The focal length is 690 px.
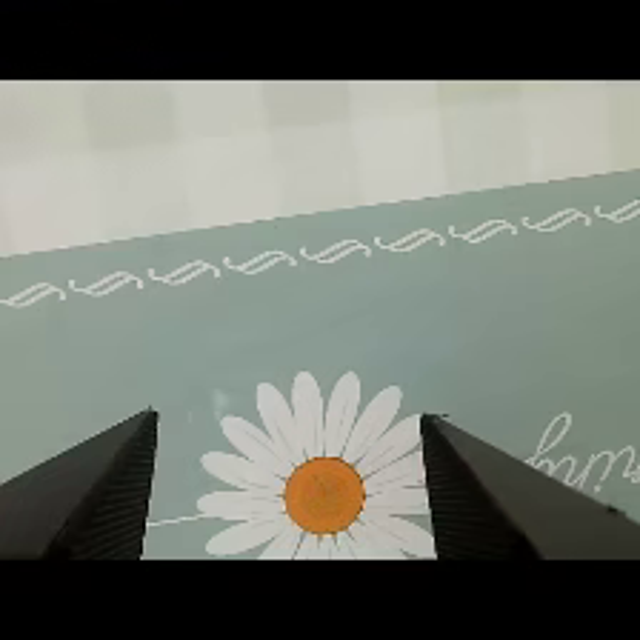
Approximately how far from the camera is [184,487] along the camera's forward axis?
32.4 cm

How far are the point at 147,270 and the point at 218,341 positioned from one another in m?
0.046

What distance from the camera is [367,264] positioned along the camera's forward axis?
0.323 m

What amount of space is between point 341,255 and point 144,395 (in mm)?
113

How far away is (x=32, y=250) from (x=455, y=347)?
201 mm

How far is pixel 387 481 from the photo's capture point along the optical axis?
0.332m

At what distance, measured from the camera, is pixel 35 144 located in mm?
307

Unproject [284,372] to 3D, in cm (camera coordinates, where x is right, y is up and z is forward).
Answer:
(-0.7, -2.0, 32.4)

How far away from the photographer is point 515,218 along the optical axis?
12.87 inches

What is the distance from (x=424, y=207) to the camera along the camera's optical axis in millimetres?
323

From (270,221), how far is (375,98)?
75mm

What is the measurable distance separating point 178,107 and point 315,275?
98 mm

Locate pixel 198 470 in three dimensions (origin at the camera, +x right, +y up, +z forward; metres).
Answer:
(-0.047, -0.066, 0.324)

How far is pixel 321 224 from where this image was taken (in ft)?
1.049

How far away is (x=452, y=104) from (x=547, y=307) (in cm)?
10.7

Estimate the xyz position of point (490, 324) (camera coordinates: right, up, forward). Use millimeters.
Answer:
(92, 3, 330)

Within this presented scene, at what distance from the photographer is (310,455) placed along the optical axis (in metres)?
0.328

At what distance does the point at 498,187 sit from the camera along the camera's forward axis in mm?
325
